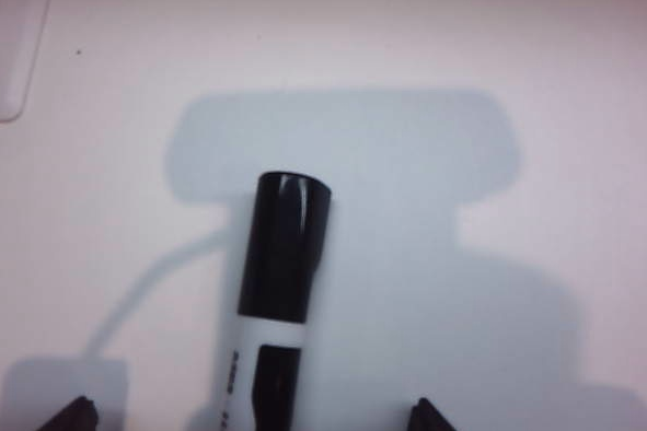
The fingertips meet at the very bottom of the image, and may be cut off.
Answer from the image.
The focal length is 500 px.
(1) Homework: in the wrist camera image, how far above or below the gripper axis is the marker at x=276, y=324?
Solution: up: 12 mm
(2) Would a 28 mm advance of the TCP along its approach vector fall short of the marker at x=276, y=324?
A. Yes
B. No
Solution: B. No
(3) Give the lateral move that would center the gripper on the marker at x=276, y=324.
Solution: right: 3 mm
